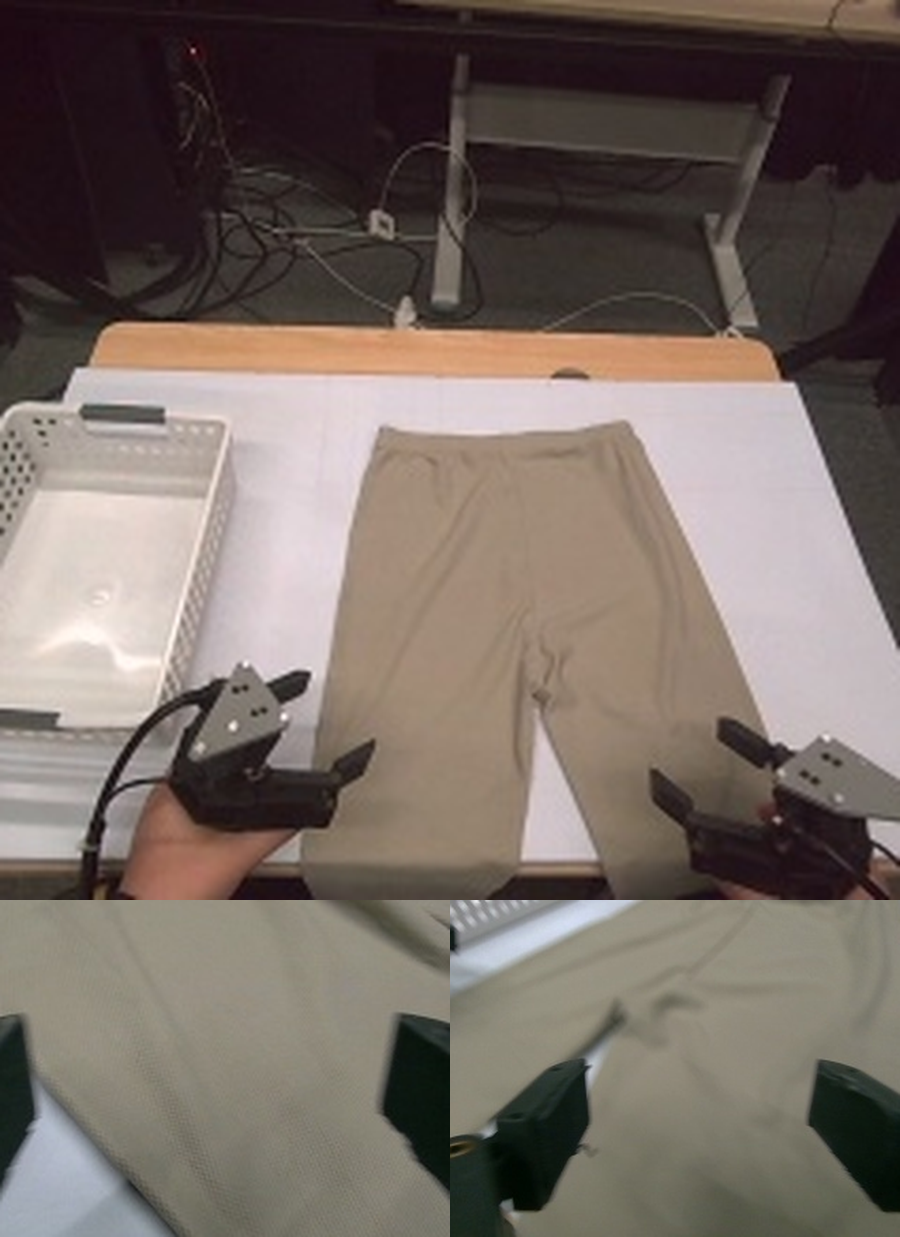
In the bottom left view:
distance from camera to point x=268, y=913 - 216mm.
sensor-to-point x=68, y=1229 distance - 115mm.
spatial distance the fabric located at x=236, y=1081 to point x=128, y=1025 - 43mm.
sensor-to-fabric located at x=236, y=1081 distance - 153mm.
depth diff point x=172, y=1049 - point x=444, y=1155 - 69mm.
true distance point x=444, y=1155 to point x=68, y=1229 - 89mm.
